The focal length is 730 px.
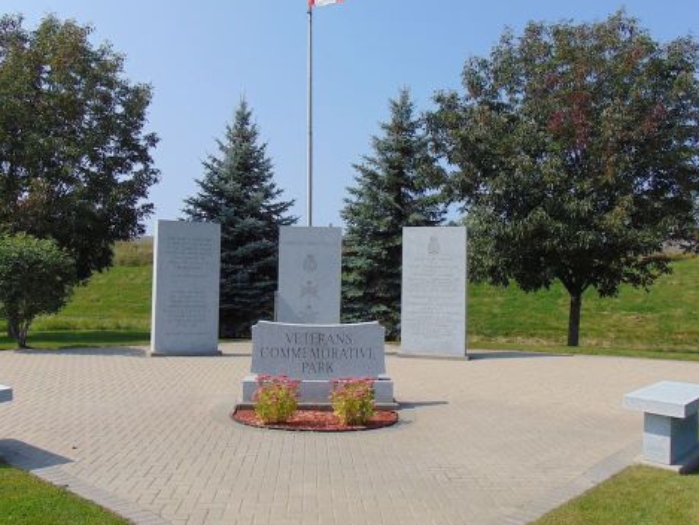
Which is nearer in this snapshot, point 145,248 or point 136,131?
point 136,131

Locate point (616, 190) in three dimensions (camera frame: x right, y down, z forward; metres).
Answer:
(6.61, -1.80, 18.35)

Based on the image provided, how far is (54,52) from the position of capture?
2078cm

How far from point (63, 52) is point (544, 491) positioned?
62.2ft

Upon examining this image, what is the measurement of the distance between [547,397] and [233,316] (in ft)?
44.4

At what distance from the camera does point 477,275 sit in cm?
2001

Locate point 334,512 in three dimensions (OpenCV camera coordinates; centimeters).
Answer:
(-11, 185, 545)

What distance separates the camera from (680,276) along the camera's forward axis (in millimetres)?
32347

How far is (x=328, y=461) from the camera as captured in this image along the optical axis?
274 inches

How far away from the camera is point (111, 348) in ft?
54.8

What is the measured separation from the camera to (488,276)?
1996cm

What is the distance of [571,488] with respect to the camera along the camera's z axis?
6203 mm

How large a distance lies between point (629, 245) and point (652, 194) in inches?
80.3

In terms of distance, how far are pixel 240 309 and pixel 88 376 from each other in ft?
34.3

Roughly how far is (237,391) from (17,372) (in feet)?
14.2

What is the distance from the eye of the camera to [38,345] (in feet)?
58.2

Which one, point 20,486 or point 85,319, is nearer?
point 20,486

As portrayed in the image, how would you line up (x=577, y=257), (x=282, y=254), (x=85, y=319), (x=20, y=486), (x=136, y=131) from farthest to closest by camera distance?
(x=85, y=319) > (x=136, y=131) > (x=577, y=257) > (x=282, y=254) > (x=20, y=486)

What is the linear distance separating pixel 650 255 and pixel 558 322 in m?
7.75

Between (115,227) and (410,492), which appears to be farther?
(115,227)

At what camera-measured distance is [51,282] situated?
16.0 meters

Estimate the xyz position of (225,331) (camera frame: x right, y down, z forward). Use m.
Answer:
(-3.88, 2.17, 22.83)

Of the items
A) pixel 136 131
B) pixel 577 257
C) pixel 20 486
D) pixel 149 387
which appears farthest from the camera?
pixel 136 131
